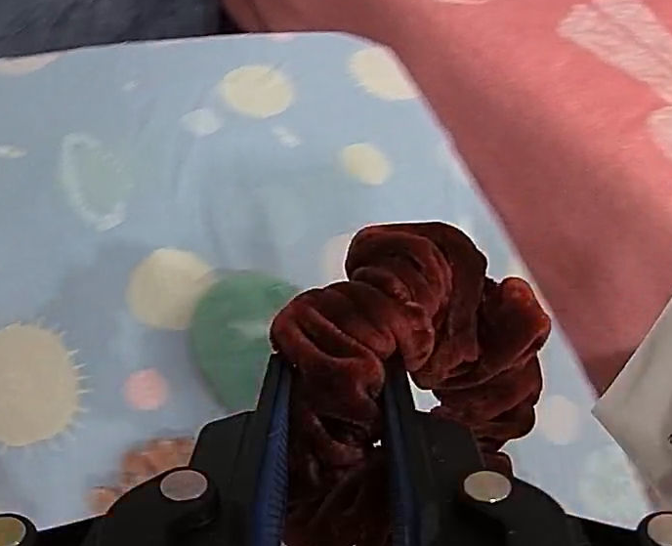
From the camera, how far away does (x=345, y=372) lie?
112mm

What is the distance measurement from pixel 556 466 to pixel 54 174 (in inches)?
12.93

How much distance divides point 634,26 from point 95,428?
566mm

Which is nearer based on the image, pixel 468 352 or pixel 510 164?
pixel 468 352

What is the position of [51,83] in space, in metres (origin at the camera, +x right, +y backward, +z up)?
(-0.190, -0.354, 0.123)

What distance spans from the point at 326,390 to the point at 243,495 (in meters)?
0.035

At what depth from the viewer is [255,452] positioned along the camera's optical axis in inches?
3.56

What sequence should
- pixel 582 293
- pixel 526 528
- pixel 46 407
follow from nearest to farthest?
1. pixel 526 528
2. pixel 46 407
3. pixel 582 293

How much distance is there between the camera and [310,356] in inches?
4.46

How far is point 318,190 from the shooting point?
36.2cm

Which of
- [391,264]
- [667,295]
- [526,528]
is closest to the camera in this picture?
[526,528]

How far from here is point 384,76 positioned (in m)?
0.439

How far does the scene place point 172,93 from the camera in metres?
0.375

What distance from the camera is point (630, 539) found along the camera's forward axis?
72 millimetres

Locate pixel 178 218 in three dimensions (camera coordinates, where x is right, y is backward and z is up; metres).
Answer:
(-0.088, -0.328, 0.030)

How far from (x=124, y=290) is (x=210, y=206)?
72 millimetres

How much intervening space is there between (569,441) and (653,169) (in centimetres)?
21.6

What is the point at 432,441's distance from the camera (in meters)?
0.092

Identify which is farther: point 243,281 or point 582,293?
point 582,293

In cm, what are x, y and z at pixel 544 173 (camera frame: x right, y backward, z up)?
(16.3, -44.4, 7.5)

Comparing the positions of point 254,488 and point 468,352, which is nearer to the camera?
point 254,488

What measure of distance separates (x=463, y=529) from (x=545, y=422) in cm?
26.8

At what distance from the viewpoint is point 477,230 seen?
0.379 m
